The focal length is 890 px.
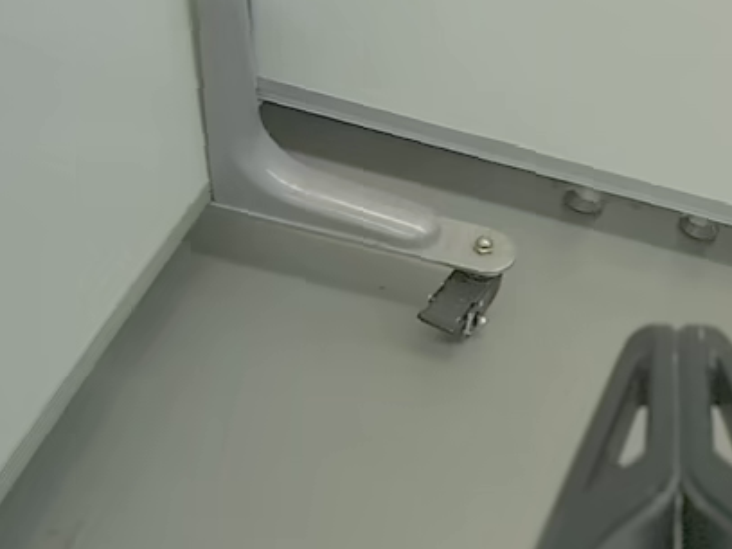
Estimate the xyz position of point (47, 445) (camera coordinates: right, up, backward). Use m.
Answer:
(-0.186, -0.105, -0.609)

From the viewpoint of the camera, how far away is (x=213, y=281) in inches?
27.91

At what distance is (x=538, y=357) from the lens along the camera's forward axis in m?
0.666

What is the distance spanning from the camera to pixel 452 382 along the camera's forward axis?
65.0 cm

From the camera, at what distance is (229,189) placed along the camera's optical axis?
64.4 centimetres

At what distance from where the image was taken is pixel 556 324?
69.2cm

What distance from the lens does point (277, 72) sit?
2.431 ft

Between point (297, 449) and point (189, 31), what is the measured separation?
26.4cm

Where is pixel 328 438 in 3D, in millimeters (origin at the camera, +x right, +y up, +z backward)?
(-23, -109, -614)

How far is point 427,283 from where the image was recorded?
0.686 meters

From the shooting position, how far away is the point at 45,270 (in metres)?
0.486

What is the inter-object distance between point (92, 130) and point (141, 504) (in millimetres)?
228

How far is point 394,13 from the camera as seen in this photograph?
673 mm

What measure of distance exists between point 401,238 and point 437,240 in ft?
0.086

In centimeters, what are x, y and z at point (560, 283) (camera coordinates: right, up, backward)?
(15.9, -0.6, -72.5)
